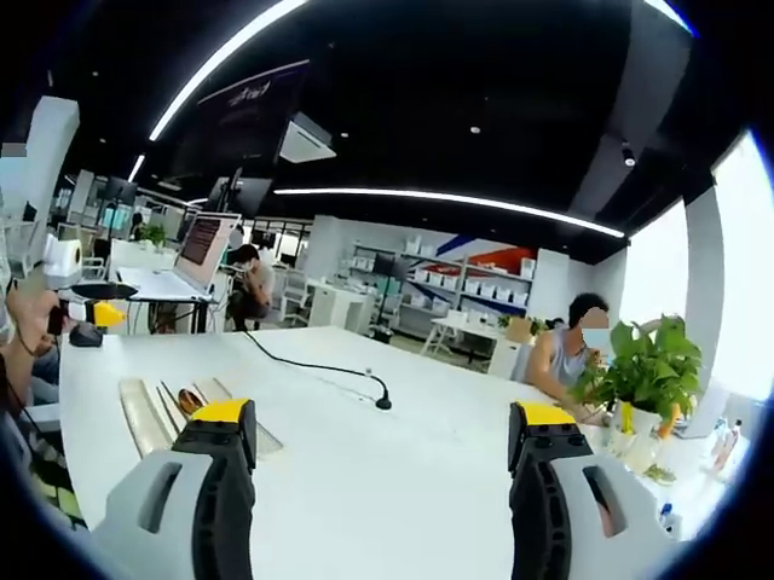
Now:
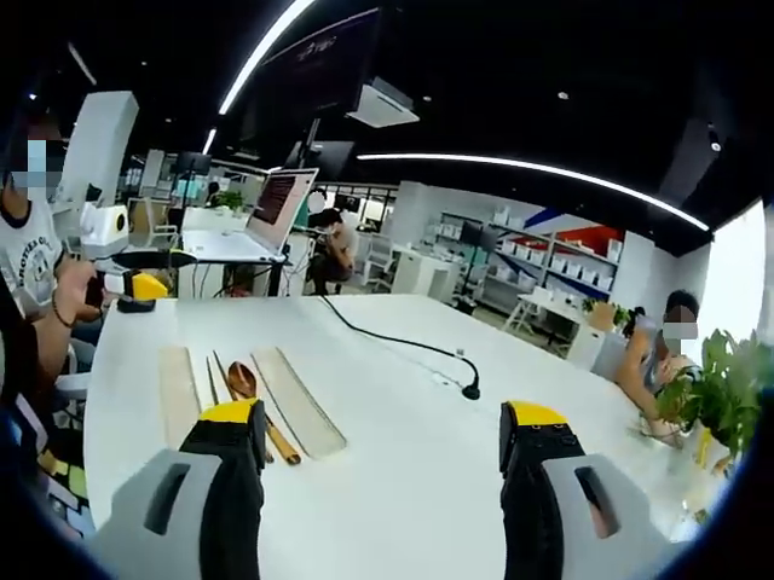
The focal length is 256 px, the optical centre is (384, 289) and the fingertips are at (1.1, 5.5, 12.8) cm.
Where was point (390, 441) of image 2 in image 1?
[320, 447]
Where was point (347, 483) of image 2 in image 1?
[292, 482]
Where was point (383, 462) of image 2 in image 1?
[318, 463]
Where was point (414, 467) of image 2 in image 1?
[344, 464]
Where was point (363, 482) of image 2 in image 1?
[305, 480]
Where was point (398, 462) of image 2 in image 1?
[330, 462]
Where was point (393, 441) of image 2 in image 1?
[323, 446]
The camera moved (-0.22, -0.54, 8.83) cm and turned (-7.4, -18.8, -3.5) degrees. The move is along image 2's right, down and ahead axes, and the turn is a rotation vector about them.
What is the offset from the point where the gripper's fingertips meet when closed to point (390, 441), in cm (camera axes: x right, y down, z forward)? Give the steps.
Match in image 1: (320, 447)
Lens distortion: too large to triangulate
Estimated depth ≈ 28.8 cm
Right of the camera ≈ 0.7 cm
Down from the camera ≈ 19.6 cm
From the fingertips = (right, down, depth) - fingertips = (0.7, 19.6, 28.8) - (1.1, 5.5, 12.8) = (-0.4, 14.1, 16.0) cm
Would closing now pinch that exact spot? no
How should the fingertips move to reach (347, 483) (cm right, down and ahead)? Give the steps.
Match in image 1: (292, 482)
Lens distortion: noticeable, but triangulation still works here
Without the rotation = (292, 482) rotated by (7.4, 18.8, 3.5) degrees = (374, 422)
Parallax in y = 422 - 483 = -61 px
Pixels from centre = 422 - 289 = 133 px
Depth = (focal length * move down - pixels from centre * move ahead) / parallax = (256 * (-0.54) - 133 * 8.83) / (-61) = (-138.24 - 1174.39) / (-61) = -1312.63 / (-61) = 21.5 cm
Right of the camera ≈ -4.0 cm
Down from the camera ≈ 21.0 cm
From the fingertips = (right, down, depth) - fingertips = (-4.0, 21.0, 21.5) - (1.1, 5.5, 12.8) = (-5.1, 15.5, 8.7) cm
Would closing now pinch that exact spot? no
